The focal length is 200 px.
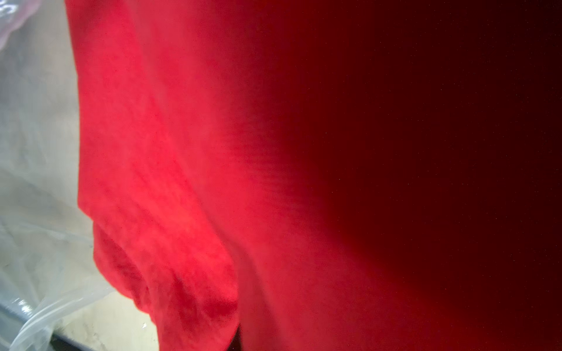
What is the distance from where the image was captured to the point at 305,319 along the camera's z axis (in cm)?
7.4

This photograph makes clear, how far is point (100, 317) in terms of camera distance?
28.9 centimetres

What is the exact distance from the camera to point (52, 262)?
0.316 meters

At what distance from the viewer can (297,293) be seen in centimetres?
8.1

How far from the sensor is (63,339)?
352 mm

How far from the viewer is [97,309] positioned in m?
0.289

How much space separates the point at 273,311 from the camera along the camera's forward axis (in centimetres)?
7.9
